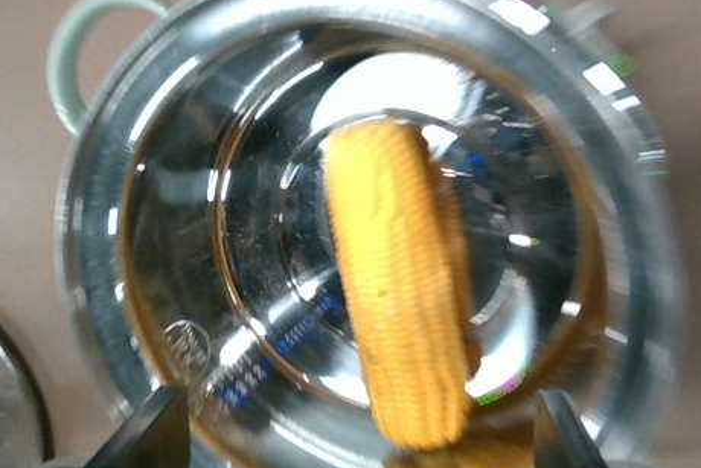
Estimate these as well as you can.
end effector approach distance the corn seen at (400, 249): 6.4 centimetres
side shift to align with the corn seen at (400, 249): right: 0.9 centimetres
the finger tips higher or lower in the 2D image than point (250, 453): higher
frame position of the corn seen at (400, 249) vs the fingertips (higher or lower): higher
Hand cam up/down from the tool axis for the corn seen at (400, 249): up
